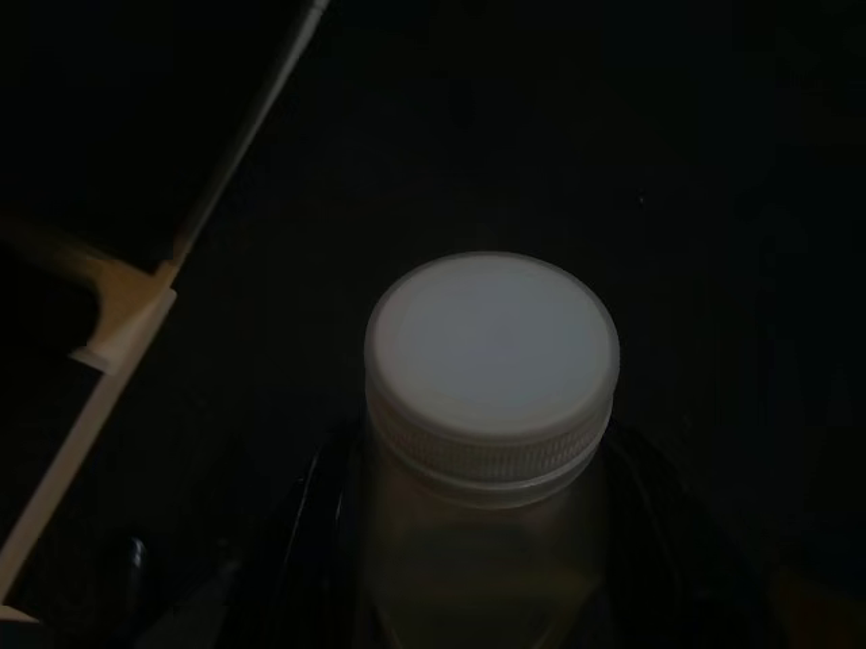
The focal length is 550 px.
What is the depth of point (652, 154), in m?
0.411
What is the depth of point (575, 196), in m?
0.405
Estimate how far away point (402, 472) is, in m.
0.071
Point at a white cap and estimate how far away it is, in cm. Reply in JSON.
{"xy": [489, 360], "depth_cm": 7.1}
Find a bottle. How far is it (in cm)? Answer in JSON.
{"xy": [481, 448], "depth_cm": 6.3}
